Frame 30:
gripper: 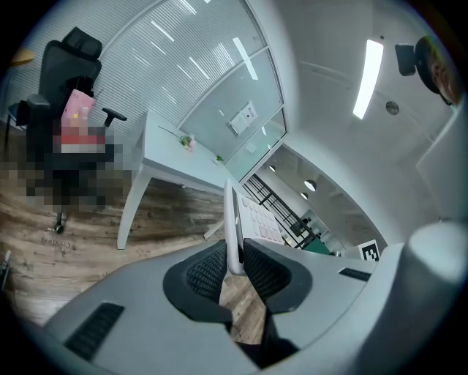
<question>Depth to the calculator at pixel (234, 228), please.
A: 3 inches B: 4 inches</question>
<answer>B</answer>
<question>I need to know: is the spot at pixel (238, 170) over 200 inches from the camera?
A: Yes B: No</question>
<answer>B</answer>
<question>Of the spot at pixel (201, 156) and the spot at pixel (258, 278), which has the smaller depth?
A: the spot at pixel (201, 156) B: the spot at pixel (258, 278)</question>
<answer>B</answer>
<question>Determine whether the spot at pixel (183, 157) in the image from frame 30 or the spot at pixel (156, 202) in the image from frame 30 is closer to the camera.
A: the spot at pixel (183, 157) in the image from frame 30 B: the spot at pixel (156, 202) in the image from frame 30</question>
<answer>A</answer>
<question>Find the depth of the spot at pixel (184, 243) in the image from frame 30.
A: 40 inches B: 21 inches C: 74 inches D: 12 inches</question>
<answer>A</answer>
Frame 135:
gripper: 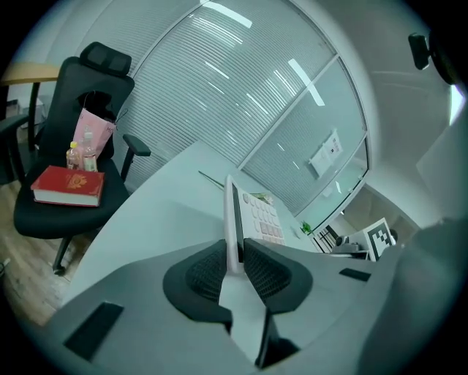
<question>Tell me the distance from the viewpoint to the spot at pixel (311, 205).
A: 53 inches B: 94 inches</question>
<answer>A</answer>
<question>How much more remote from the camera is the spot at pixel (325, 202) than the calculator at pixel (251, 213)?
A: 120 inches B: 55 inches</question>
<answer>B</answer>
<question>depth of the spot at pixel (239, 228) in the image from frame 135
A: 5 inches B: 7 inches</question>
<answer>A</answer>
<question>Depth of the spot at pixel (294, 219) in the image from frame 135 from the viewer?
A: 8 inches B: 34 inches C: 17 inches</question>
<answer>B</answer>
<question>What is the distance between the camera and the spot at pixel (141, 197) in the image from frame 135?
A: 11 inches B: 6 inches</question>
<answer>B</answer>
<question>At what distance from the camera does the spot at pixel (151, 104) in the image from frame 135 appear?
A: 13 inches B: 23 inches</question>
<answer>B</answer>
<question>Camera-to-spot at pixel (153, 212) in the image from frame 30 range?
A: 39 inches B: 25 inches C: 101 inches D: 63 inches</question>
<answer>A</answer>
